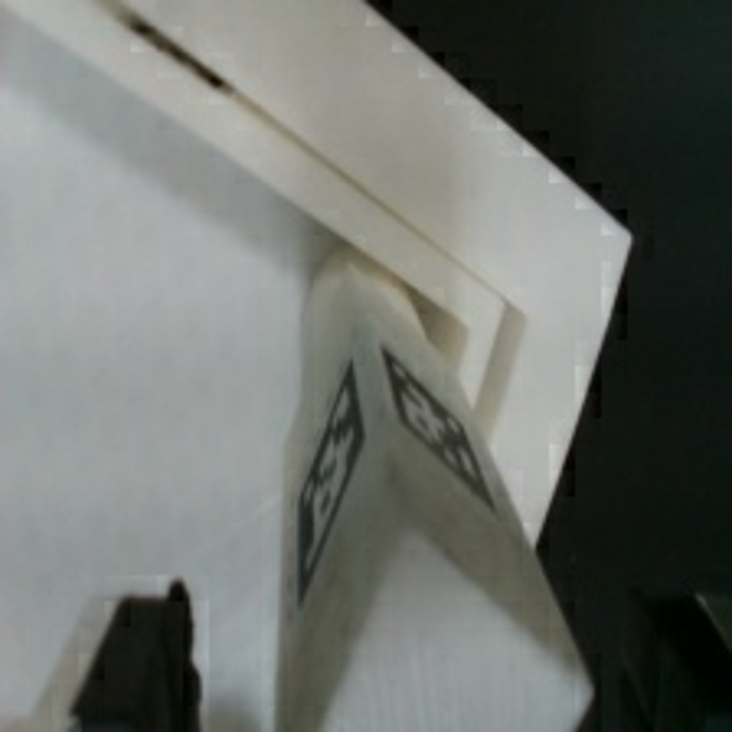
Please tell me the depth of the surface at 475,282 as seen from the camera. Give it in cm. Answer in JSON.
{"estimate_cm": 12.7}
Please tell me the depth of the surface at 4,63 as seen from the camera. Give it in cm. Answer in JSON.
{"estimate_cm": 12.6}
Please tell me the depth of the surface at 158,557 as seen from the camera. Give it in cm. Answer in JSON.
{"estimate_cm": 15.7}
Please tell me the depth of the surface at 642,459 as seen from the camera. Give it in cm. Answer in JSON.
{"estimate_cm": 17.2}
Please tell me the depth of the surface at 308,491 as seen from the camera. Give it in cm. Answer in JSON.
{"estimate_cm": 9.5}
